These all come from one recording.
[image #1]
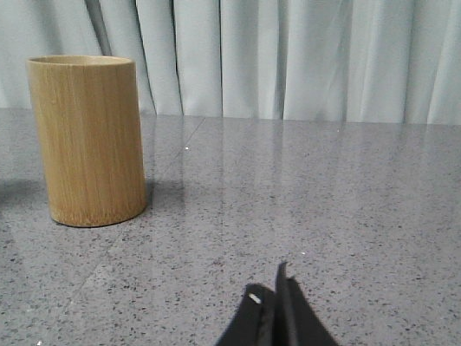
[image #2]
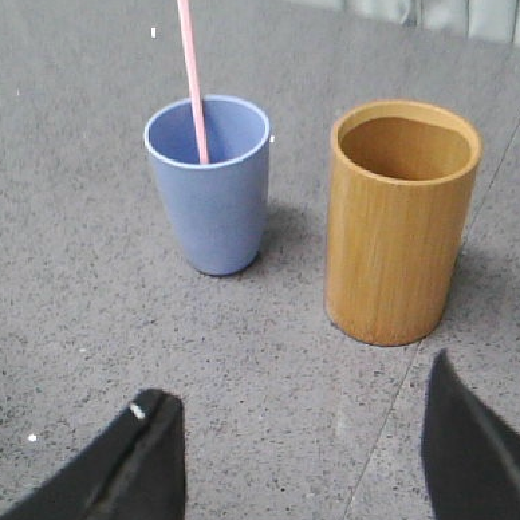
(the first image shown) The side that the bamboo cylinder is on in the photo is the left.
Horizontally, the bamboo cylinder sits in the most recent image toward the right.
